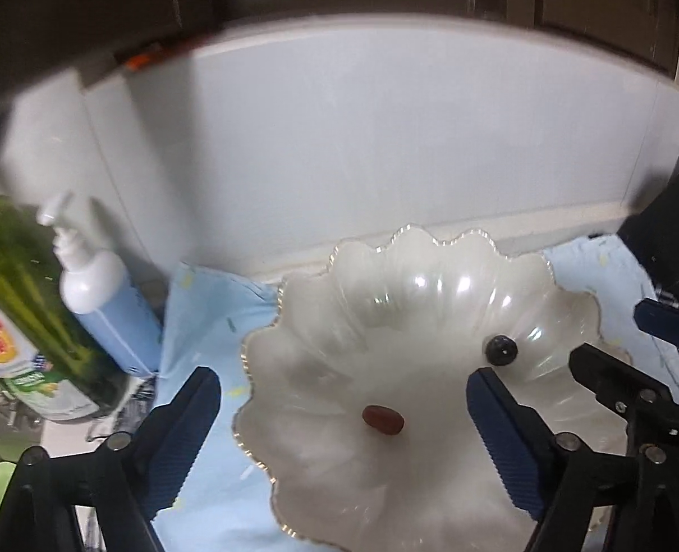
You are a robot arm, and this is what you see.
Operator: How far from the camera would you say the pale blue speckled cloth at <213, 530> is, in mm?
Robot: The pale blue speckled cloth at <213, 530> sits about 188 millimetres away.
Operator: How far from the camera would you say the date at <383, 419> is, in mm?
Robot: The date at <383, 419> sits about 234 millimetres away.
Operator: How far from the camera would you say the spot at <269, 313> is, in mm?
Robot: The spot at <269, 313> sits about 318 millimetres away.
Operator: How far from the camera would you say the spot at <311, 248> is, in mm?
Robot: The spot at <311, 248> sits about 320 millimetres away.
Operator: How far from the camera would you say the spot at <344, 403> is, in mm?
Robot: The spot at <344, 403> sits about 258 millimetres away.
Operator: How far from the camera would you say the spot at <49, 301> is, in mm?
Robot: The spot at <49, 301> sits about 194 millimetres away.
